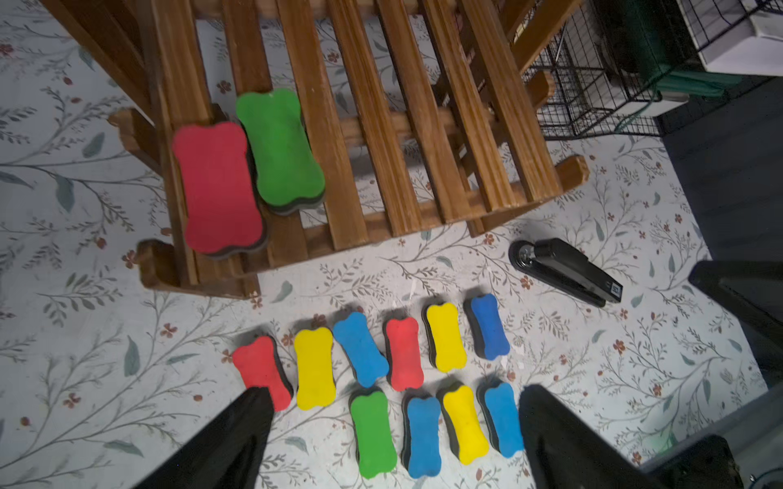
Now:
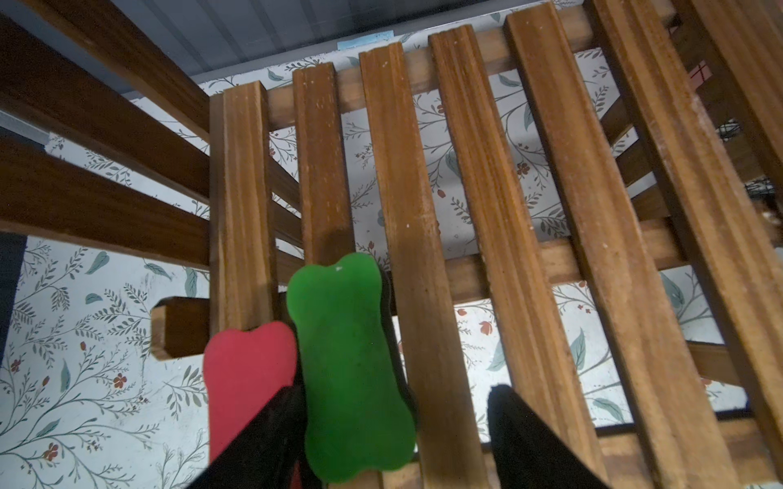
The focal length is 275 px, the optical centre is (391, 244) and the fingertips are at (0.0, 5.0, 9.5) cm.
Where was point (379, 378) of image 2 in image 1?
[302, 153]
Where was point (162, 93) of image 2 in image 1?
out of view
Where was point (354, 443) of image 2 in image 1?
[289, 184]
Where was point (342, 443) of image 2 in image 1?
[281, 184]
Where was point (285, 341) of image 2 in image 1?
[238, 132]
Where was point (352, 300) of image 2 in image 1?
[282, 113]
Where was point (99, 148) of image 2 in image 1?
out of view
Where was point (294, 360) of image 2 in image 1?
[245, 142]
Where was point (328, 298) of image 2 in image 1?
[265, 111]
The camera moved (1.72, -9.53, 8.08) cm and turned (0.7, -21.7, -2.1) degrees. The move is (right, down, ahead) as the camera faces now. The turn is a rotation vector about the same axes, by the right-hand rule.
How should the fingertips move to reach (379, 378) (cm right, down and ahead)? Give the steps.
Same point in image 1: (302, 153)
Lens distortion: small
With the camera's turn undone = (302, 153) rotated by (-0.7, 21.7, 2.1) degrees = (412, 160)
Parallax in y = 160 - 378 = -218 px
Pixels from centre = 160 - 244 = -84 px
Depth = (focal length × move down - pixels from centre × move ahead) / parallax = (275 × (-9.53) - (-84) × 8.08) / (-218) = (-2620.75 - (-678.72)) / (-218) = -1942.03 / (-218) = 8.9 cm
Right of the camera ≈ -0.4 cm
Down from the camera ≈ 4.1 cm
From the fingertips = (right, down, depth) - fingertips = (-0.4, 4.1, 8.9) - (0.0, 5.0, 9.5) = (-0.4, -0.9, -0.6) cm
Would the fingertips close on that exact spot? maybe
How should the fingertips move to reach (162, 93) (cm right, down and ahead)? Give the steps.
Same point in image 1: out of view, so can't triangulate
Estimated depth ≈ 12.7 cm
Right of the camera ≈ -10.6 cm
Down from the camera ≈ -6.6 cm
From the fingertips = (right, down, depth) - fingertips = (-10.6, -6.6, 12.7) - (0.0, 5.0, 9.5) = (-10.6, -11.6, 3.2) cm
Would the fingertips close on that exact spot? no
